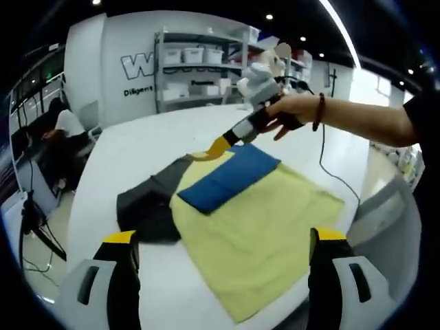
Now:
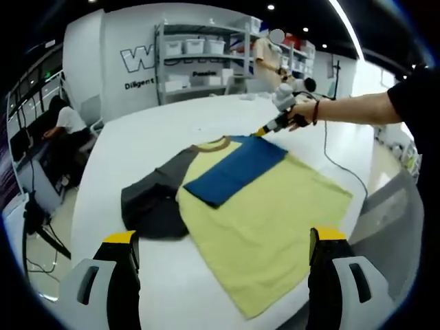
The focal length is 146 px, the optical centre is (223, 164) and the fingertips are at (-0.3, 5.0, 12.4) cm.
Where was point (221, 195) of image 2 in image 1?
[213, 203]
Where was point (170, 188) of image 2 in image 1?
[164, 195]
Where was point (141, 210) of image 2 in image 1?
[136, 215]
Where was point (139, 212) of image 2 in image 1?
[134, 218]
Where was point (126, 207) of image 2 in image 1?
[122, 213]
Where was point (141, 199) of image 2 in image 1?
[136, 205]
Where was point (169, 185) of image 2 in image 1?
[163, 193]
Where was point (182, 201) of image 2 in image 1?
[175, 207]
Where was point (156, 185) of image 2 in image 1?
[151, 192]
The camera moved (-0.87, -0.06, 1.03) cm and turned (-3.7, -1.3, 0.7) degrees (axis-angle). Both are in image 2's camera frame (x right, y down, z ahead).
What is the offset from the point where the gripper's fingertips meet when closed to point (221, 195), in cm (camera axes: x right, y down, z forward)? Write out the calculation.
In image 1: (213, 203)
Lens distortion: small
Corrected for the turn = (213, 203) rotated by (3.7, 1.3, -0.7) degrees = (217, 193)
Parallax in x = 217 - 221 = -4 px, too small to triangulate
Depth ≈ 29.2 cm
Right of the camera = (x - centre x) · depth / focal length = (221 - 223) · 29.2 / 146 = -0.4 cm
Down from the camera = (y - centre y) · depth / focal length = (195 - 164) · 29.2 / 146 = 6.2 cm
Offset = (right, down, depth) - fingertips = (-0.4, 6.2, 29.2) - (-0.3, 5.0, 12.4) = (-0.1, 1.2, 16.8) cm
Would closing now pinch that exact spot? no
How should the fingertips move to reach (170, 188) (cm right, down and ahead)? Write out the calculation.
In image 1: (164, 195)
Lens distortion: small
Corrected for the turn = (164, 195) rotated by (3.7, 1.3, -0.7) degrees = (169, 186)
Parallax in y = 186 - 188 = -2 px, too small to triangulate
Depth ≈ 29.2 cm
Right of the camera ≈ -11.2 cm
Down from the camera ≈ 4.9 cm
Offset = (right, down, depth) - fingertips = (-11.2, 4.9, 29.2) - (-0.3, 5.0, 12.4) = (-10.9, -0.1, 16.8) cm
Would closing now pinch that exact spot? no
